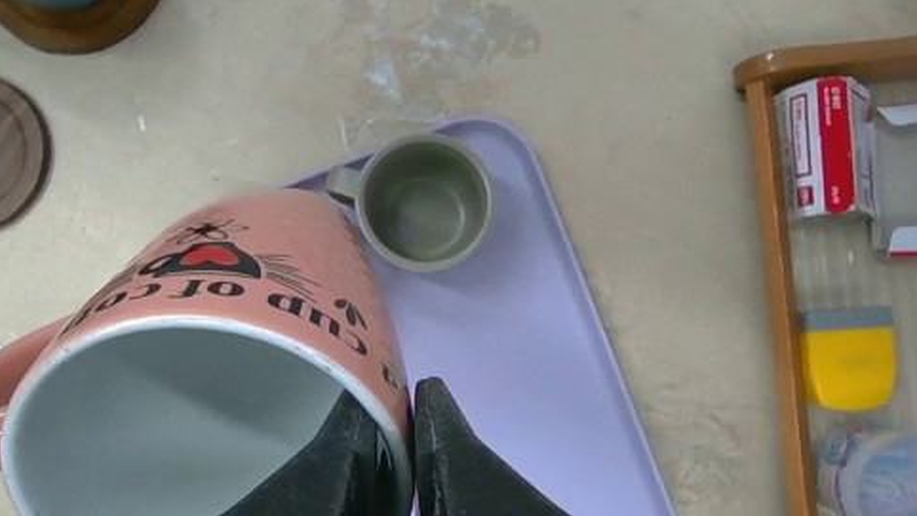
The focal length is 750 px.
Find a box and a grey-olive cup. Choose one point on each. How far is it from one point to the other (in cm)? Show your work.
Box: pixel (828, 139), depth ≈ 36.9 cm
Grey-olive cup: pixel (421, 198), depth ≈ 39.9 cm
Gap across the image ≈ 20.4 cm
Depth gap = 39.9 - 36.9 = 3.0 cm
Total distance = sqrt(gap across the image^2 + depth gap^2) = sqrt(20.4^2 + 3.0^2) = 20.6 cm
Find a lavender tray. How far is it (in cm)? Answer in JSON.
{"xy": [507, 326], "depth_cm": 40.7}
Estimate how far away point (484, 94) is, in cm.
41.5
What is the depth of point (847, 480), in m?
0.353
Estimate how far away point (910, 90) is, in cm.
40.3
